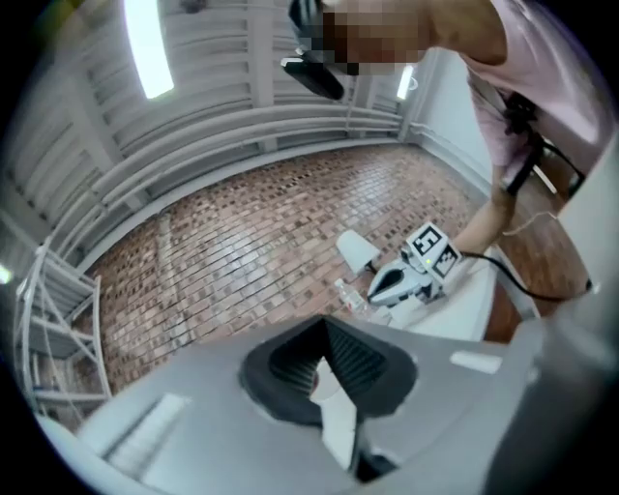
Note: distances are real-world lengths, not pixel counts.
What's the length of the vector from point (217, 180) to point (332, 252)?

123.2 cm

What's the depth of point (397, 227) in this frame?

106.0 cm

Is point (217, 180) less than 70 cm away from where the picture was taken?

no

